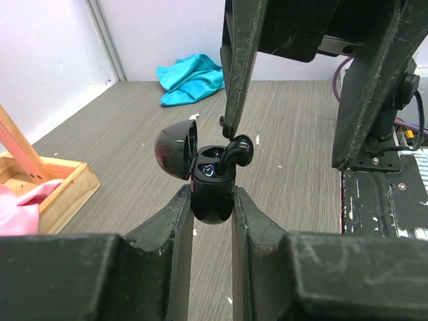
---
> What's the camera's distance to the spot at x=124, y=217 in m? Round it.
~0.41 metres.
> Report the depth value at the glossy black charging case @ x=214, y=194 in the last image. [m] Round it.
~0.11 metres.
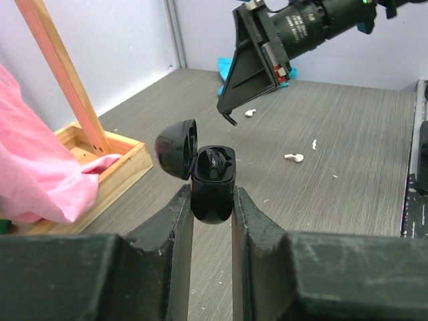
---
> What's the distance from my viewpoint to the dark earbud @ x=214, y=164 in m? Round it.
~0.11 metres.
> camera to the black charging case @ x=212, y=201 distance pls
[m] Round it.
~0.11 metres.
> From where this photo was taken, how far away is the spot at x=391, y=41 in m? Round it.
~0.61 metres.
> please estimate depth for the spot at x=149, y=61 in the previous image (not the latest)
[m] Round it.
~0.87 metres.
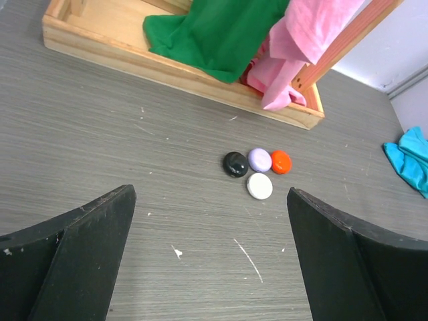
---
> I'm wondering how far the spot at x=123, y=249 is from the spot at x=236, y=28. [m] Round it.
~0.39 metres.
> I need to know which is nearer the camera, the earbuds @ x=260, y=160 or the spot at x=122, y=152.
The spot at x=122, y=152.
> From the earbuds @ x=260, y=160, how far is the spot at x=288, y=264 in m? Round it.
~0.19 metres.
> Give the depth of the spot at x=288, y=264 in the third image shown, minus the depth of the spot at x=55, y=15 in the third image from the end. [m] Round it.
-0.26 metres.
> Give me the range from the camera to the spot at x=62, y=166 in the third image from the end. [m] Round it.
~0.46 metres.
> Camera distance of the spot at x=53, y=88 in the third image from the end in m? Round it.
~0.71 metres.
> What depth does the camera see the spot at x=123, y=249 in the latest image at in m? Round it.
~0.13 metres.
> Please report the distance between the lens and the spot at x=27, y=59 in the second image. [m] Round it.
~0.56 metres.
